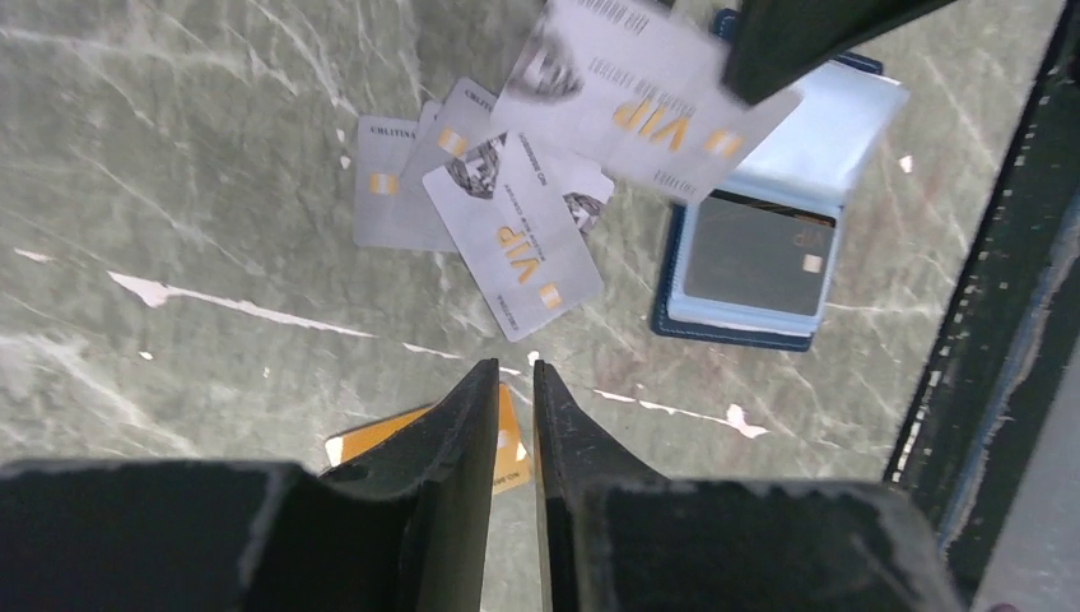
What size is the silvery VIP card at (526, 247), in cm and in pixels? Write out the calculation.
Actual size ≈ 8.6 cm
Opposite edges: (472, 149), (561, 312)
Apparent size = √((561 - 472)² + (312 - 149)²) = 186 px
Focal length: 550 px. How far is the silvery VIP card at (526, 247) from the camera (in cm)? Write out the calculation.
Depth = focal length × actual size / apparent size = 550 × 8.6 / 186 = 25.4 cm
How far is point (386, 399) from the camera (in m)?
0.250
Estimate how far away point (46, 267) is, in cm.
20.4
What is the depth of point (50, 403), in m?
0.212
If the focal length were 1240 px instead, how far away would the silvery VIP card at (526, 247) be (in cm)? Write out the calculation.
Depth = focal length × actual size / apparent size = 1240 × 8.6 / 186 = 57.3 cm
